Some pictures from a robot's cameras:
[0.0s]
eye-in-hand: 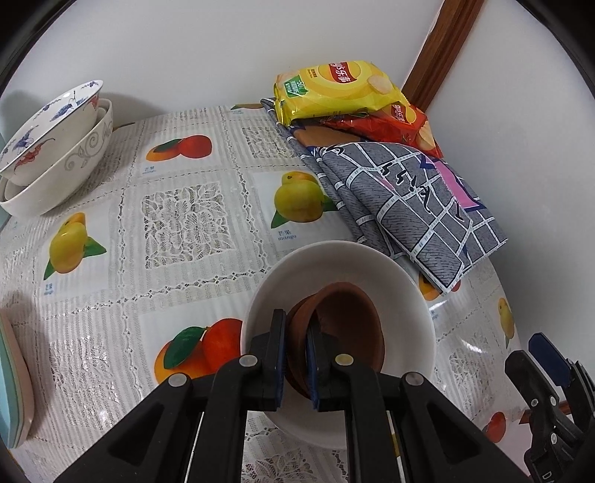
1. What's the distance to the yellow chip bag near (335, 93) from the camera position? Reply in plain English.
238 mm.
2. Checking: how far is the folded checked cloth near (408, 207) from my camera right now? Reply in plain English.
That's 180 mm.
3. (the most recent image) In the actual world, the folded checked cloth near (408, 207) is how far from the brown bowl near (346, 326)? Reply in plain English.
Around 120 mm, point to point.
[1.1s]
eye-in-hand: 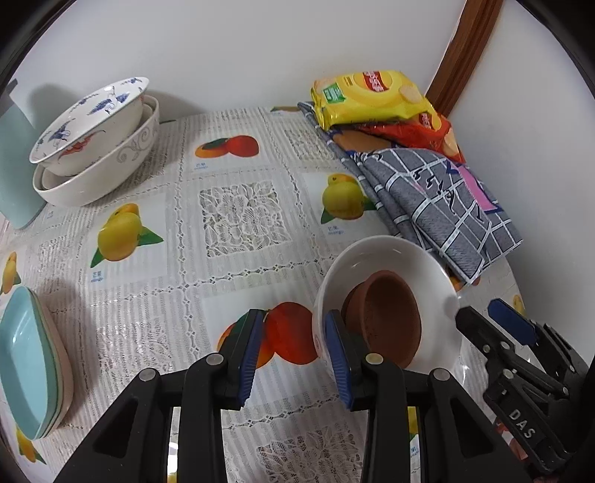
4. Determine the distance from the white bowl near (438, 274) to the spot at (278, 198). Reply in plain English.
Best guess: 171 mm.
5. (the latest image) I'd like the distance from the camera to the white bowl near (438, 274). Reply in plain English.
That's 159 mm.
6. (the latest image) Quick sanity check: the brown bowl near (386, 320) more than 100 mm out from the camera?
yep
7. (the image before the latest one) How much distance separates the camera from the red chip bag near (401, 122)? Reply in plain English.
Approximately 280 mm.
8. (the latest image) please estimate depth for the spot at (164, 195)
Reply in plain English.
Close to 212 mm.
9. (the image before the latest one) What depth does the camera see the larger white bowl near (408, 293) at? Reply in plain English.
Around 140 mm.
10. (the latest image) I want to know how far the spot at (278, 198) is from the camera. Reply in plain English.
Roughly 234 mm from the viewpoint.
